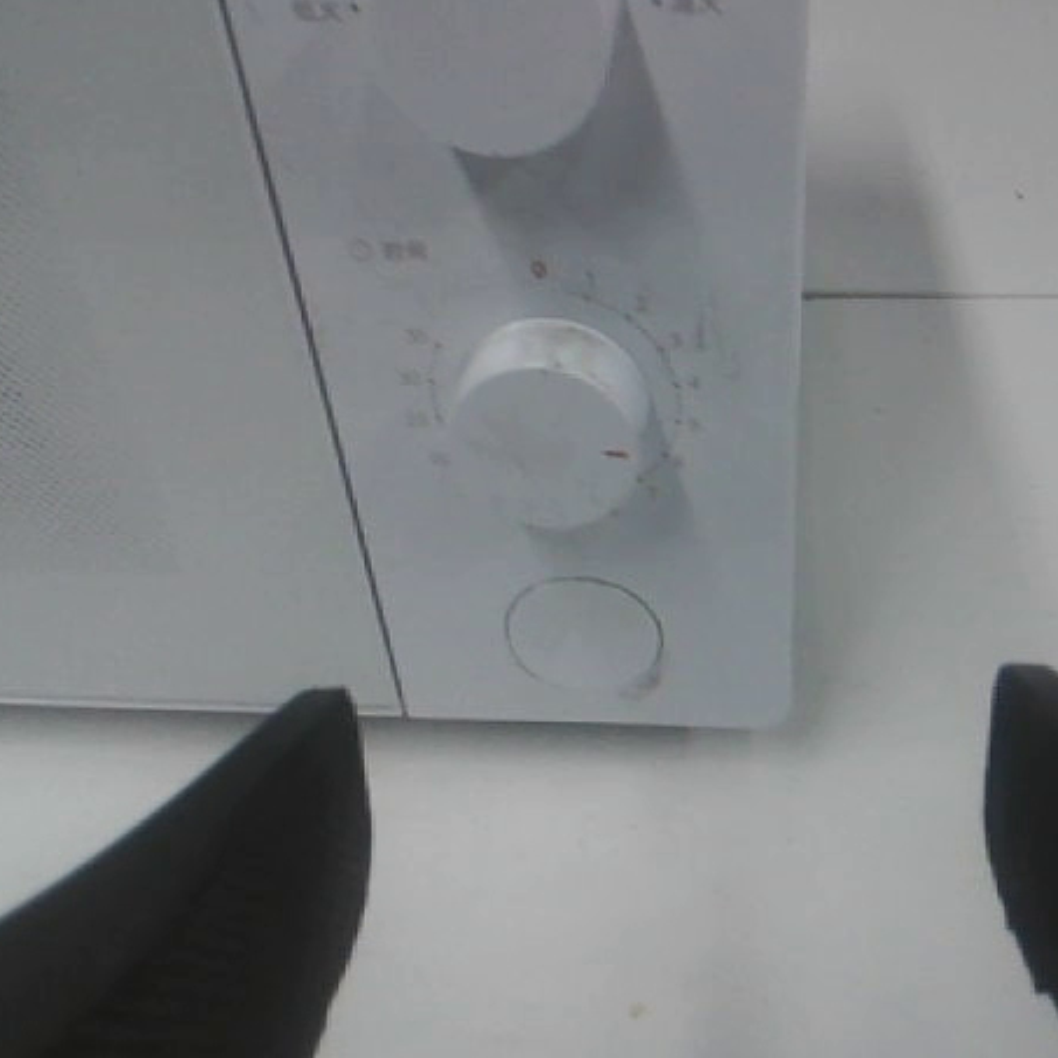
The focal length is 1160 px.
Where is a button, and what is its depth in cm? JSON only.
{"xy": [587, 634], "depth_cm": 26.1}
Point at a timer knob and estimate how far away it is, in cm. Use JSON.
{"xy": [557, 419], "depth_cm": 21.0}
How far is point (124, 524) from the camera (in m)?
0.258
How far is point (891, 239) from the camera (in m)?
0.535
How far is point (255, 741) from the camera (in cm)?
9.8
